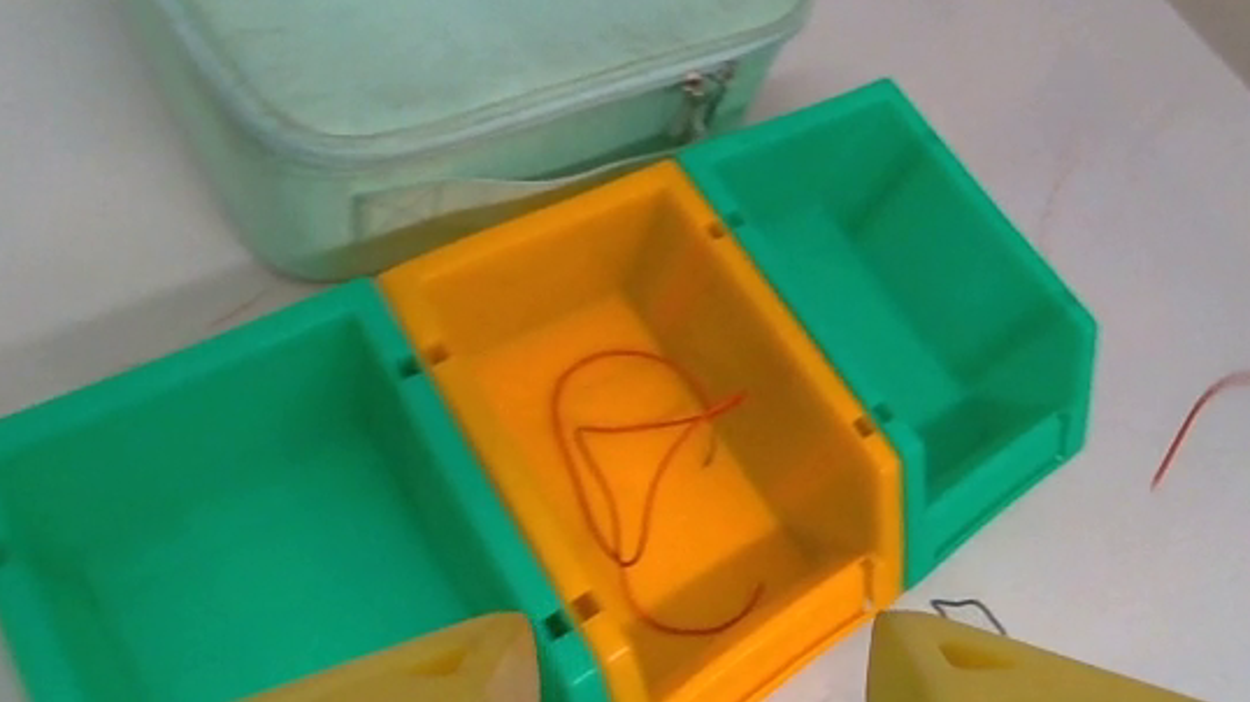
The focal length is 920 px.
Operator: To centre the green plastic bin located at (946, 321) in the frame, would a right or left pan of the camera help? Format: JSON
Robot: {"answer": "right"}
Operator: Which way, left or right, is the wrong direction to pan the camera to centre the green plastic bin located at (946, 321)? Format: JSON
Robot: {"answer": "left"}
